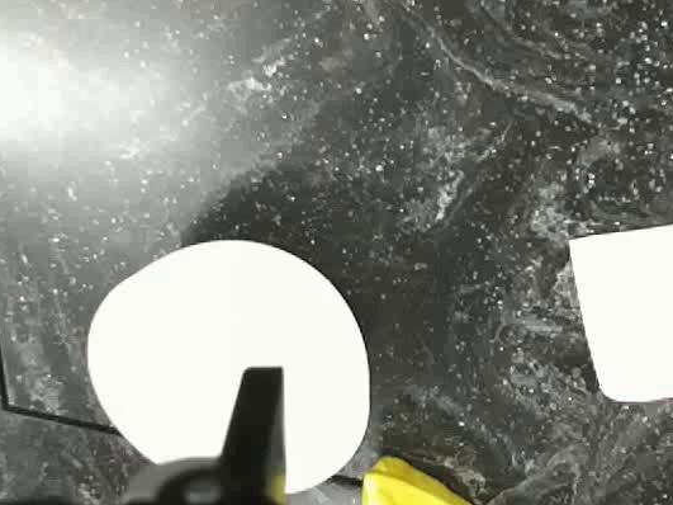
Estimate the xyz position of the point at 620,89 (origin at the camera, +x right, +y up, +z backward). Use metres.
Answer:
(0.101, 0.058, -0.333)

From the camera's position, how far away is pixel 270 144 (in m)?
0.373

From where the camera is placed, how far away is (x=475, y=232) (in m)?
0.371

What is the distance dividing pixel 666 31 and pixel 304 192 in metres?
0.148

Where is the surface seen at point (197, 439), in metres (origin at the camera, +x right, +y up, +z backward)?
(-0.058, -0.079, -0.389)

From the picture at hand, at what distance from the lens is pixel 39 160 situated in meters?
0.402

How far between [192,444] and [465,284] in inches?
5.25

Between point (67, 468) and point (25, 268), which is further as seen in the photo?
point (67, 468)

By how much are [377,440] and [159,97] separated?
0.183 meters

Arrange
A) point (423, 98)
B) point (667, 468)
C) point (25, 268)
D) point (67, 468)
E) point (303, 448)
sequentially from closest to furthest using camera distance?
point (423, 98) → point (303, 448) → point (667, 468) → point (25, 268) → point (67, 468)

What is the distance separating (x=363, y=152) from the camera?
14.40 inches

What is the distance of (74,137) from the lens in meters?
0.393

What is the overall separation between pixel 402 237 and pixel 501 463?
122mm

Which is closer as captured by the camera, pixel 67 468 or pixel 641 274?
pixel 641 274

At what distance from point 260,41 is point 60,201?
0.121 m

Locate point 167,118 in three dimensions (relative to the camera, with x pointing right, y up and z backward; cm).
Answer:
(-6.8, 5.4, -37.9)

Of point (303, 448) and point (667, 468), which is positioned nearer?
point (303, 448)

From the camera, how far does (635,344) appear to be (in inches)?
14.87

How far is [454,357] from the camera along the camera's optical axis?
401mm

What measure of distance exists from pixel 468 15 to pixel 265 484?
0.245m

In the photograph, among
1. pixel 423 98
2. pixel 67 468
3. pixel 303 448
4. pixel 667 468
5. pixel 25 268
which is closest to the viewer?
pixel 423 98

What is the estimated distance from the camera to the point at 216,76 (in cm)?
36.5

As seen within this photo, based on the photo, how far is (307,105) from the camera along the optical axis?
362 millimetres
